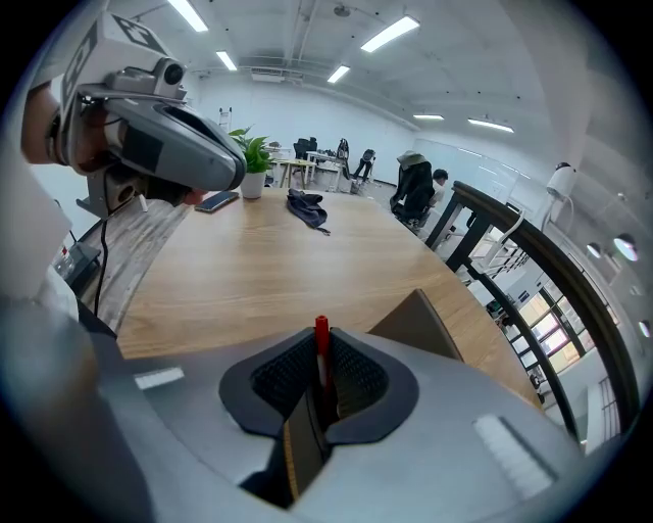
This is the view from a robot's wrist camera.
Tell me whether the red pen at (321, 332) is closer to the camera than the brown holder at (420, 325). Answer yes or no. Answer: No
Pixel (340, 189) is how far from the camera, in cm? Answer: Somewhere near 356.8 cm.
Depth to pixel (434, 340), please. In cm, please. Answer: The depth is 6.7 cm.
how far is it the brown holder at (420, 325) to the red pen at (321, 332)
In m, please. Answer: It comes to 0.067 m.
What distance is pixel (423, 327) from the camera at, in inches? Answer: That's 3.0 in.
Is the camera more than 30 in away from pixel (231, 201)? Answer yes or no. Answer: No
